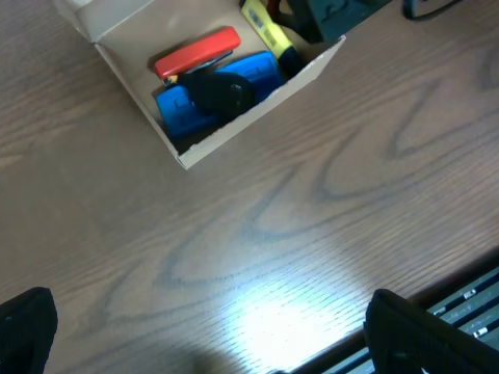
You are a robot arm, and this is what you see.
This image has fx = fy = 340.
In this image, the box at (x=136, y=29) sits on the gripper's left.
For the fingers to line up with the yellow highlighter, the hand should shift 0.090 m right.
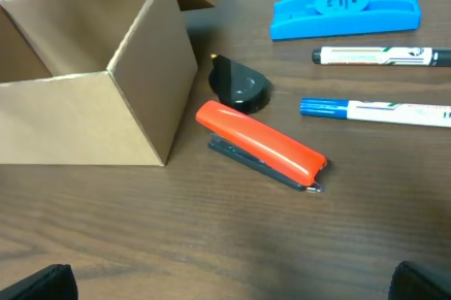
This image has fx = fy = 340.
In this image, the box at (x=54, y=85) sits on the gripper's left.
For the fingers to line up with the red stapler, the hand should shift 0.012 m right.
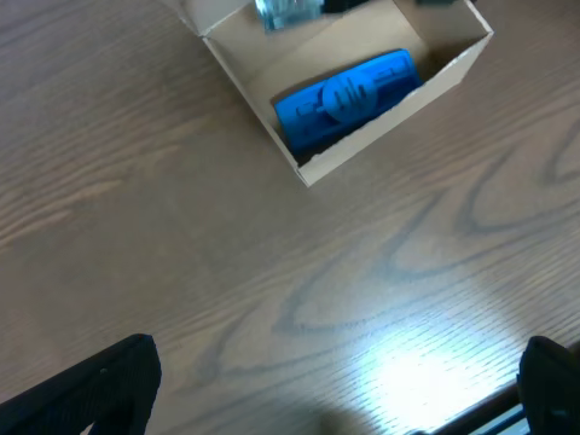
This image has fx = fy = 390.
In this image, the box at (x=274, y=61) sits on the gripper's left.
